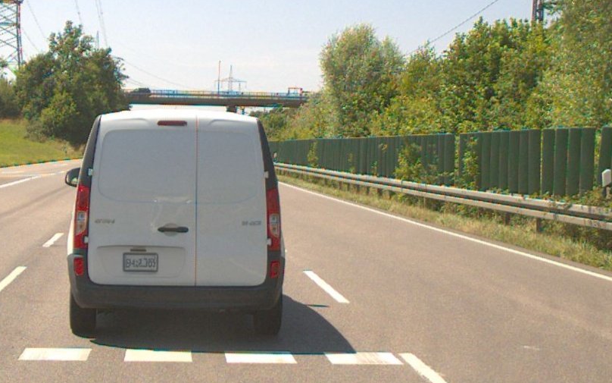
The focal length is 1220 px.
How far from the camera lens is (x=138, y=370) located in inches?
330

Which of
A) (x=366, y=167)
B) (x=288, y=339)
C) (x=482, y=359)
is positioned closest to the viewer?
(x=482, y=359)

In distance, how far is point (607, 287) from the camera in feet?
47.4

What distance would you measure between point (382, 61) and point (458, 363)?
2085 inches

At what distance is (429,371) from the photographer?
862 cm

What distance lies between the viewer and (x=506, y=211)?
24.9 m

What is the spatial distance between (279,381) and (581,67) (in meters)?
20.9

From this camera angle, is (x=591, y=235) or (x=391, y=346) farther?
(x=591, y=235)

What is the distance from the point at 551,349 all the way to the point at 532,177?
1389 cm

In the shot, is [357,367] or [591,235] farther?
[591,235]

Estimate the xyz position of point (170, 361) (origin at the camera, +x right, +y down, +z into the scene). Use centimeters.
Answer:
(-97, 115, 871)

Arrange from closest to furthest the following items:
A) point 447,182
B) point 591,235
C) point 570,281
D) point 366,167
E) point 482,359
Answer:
point 482,359 → point 570,281 → point 591,235 → point 447,182 → point 366,167

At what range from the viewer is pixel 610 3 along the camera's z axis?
86.0ft

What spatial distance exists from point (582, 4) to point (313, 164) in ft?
85.5

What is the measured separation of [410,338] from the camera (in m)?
9.99

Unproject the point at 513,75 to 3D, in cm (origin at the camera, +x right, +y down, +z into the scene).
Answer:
(553, -298, 3338)

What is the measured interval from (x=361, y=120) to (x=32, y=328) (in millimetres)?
41540

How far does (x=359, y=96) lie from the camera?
190 ft

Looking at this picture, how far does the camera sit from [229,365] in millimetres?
8633

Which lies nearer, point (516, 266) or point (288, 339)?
point (288, 339)

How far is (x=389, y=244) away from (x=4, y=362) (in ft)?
39.4

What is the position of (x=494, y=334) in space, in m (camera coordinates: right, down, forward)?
(1.57, 1.13, 10.46)

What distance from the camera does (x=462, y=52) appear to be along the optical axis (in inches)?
1489
